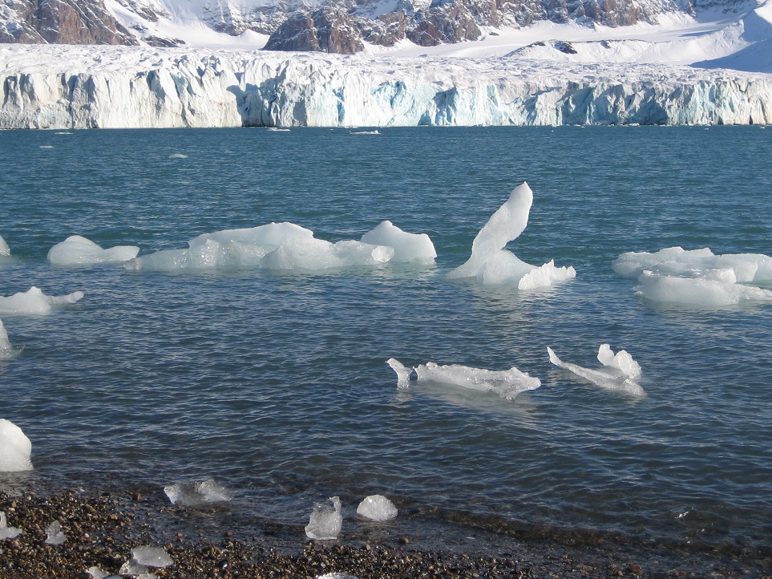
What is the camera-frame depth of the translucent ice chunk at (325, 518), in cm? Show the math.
Edges: (332, 496), (332, 539)
True span across the line of sight ≈ 28.4 cm
Span in pixels = 539 - 496 = 43 px
Focal length ≈ 880 px
Depth = focal length · true span / span in pixels = 880 · 28.4 / 43 = 581.2 cm
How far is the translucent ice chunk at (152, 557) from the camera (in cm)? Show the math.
Edges: (131, 553), (172, 559)
True span across the line of sight ≈ 25.5 cm
Span in pixels = √((172 - 131)² + (559 - 553)²) = 41 px
Depth = focal length · true span / span in pixels = 880 · 25.5 / 41 = 547.3 cm
